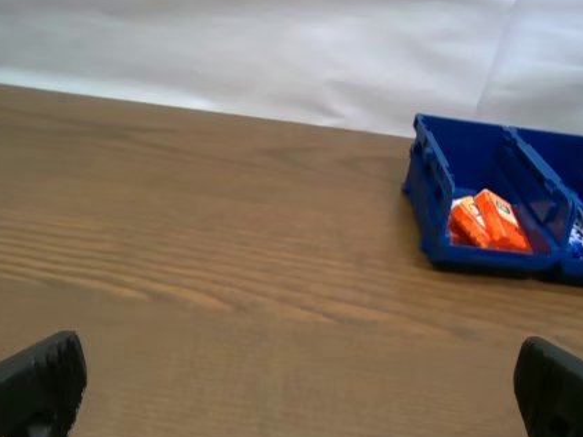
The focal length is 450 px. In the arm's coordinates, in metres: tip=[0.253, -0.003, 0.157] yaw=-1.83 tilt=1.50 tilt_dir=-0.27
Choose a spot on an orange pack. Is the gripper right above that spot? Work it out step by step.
Orange pack: at (507, 233)
Where the gripper would land: below the picture
Offset right in the picture ≈ 0.182 m
Offset up in the picture ≈ 0.252 m
Picture right, in the arm's axes = (cos(yaw), sin(yaw)) = (cos(-1.83), sin(-1.83)) = (-0.256, -0.967)
Picture up, in the arm's axes = (-sin(yaw), cos(yaw)) = (0.967, -0.256)
Move = offset right * picture right + offset up * picture up = 0.182 * (-0.256, -0.967) + 0.252 * (0.967, -0.256) = (0.197, -0.241) m
Goal = tip + move = (0.253, -0.003) + (0.197, -0.241) = (0.450, -0.244) m
Distance to move = sqrt(0.197^2 + (-0.241)^2) = 0.311 m
Lined up (within 0.02 m)? 0.311 >= 0.02, so no
